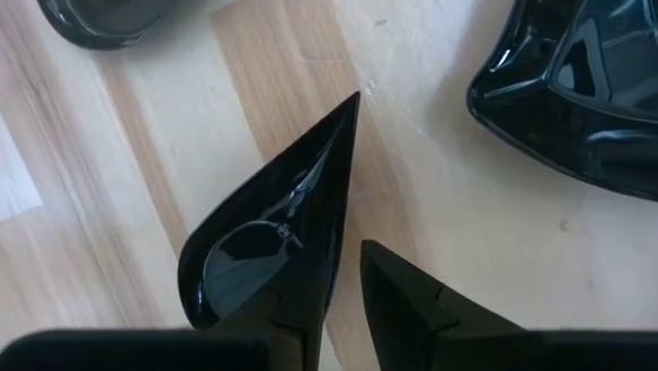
hmm, the glossy black teardrop-shaped mini plate near <276, 222>... left of my hand or right?
(1) right
(2) left

2

Forward distance along the approach axis, fingertips to the glossy black teardrop-shaped mini plate near <276, 222>?

0.6 cm

How far should the fingers shift up or down, in the wrist frame, to be in line with the glossy black teardrop-shaped mini plate near <276, 222>?

0.7 cm up

